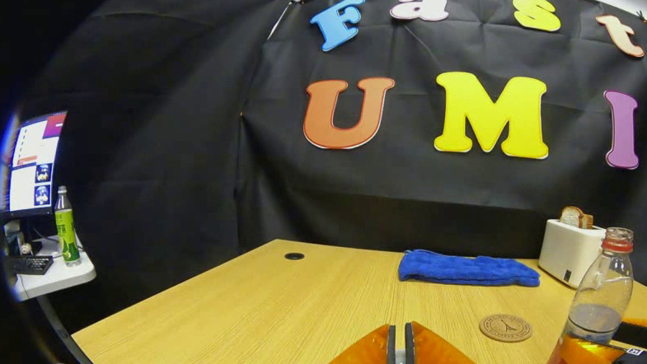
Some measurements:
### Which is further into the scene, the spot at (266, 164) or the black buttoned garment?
Not in the image.

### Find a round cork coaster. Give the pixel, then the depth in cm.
(505, 327), 26.1 centimetres

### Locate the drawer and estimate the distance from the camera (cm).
Not visible.

